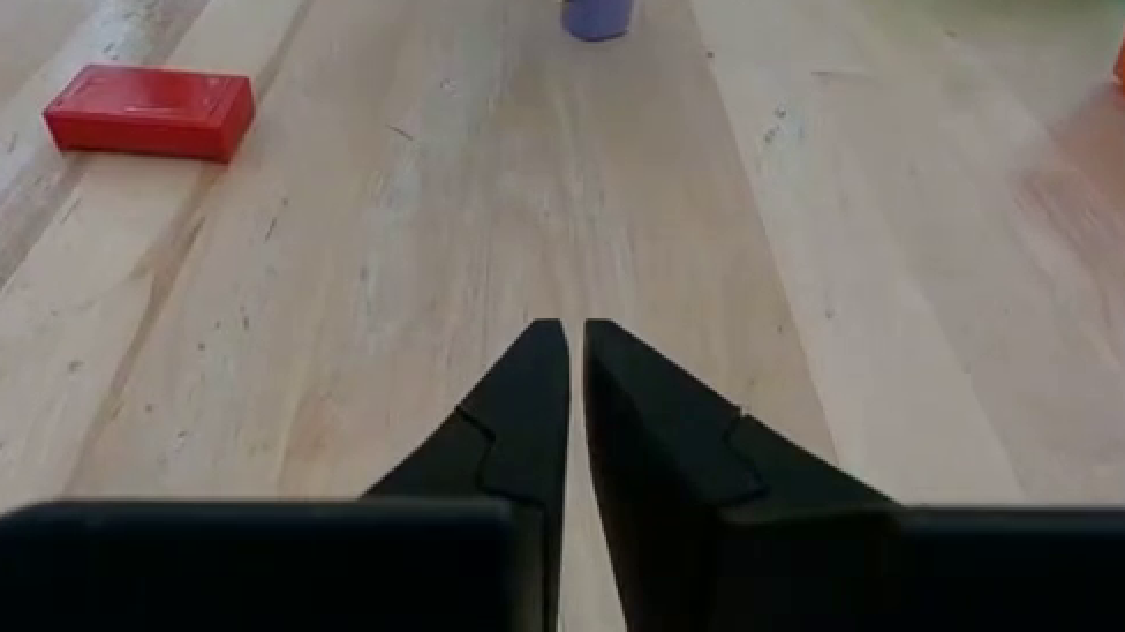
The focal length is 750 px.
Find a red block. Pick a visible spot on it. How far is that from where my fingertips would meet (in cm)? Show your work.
Where the fingertips would meet: pixel (575, 347), depth ≈ 10.9 cm
Red block: pixel (130, 109), depth ≈ 25.9 cm
Ahead = object depth - fingertip depth = 25.9 - 10.9 = 15.0 cm
Right of the fingertips ≈ -14.0 cm
Down from the fingertips ≈ -5.7 cm
Distance = √(ahead² + right² + down²) = √(15.0² + (-14.0)² + (-5.7)²) = 21.3 cm
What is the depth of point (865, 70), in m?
0.348
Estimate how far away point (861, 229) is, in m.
0.263
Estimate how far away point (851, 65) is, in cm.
34.9
